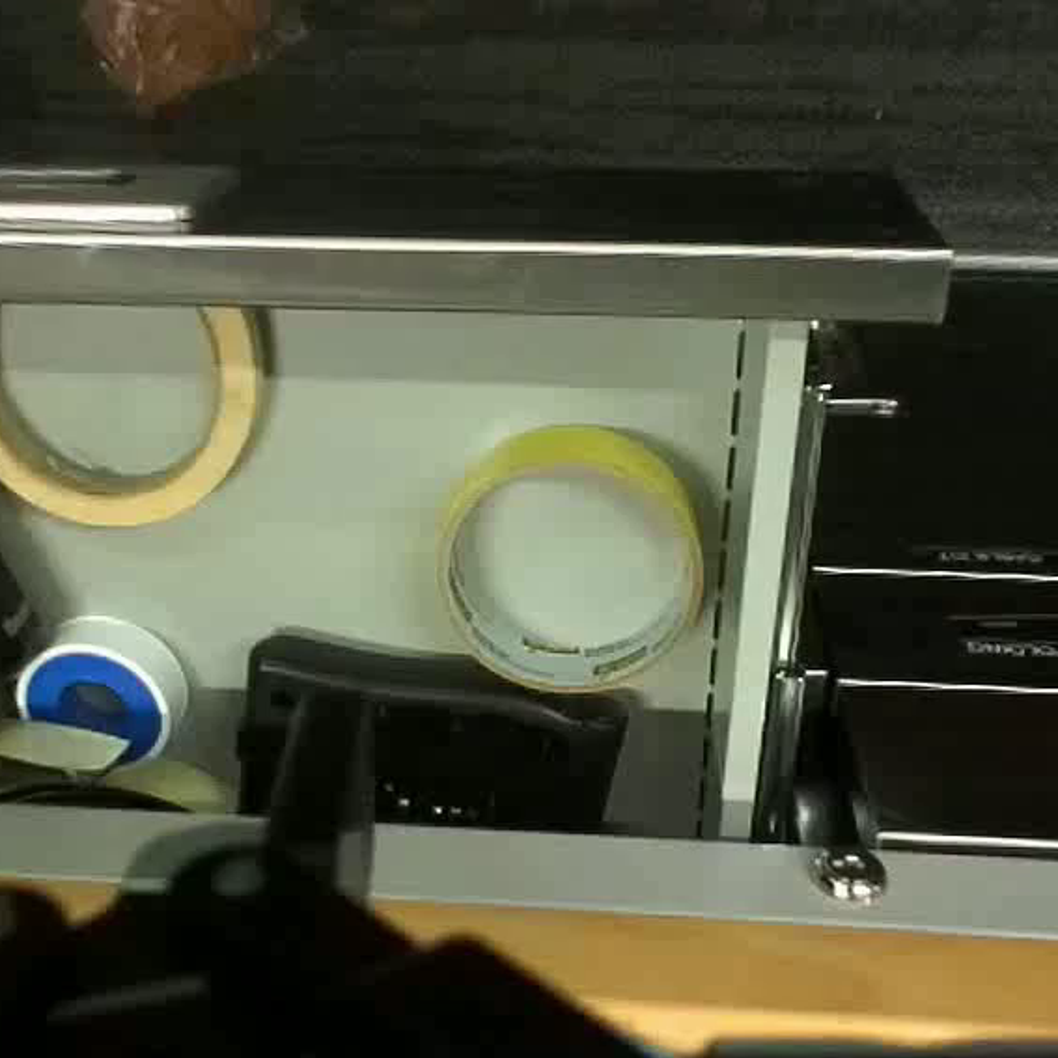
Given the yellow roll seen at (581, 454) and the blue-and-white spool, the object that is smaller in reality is the blue-and-white spool.
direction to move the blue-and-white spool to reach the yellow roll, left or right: right
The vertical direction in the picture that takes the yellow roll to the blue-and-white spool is down.
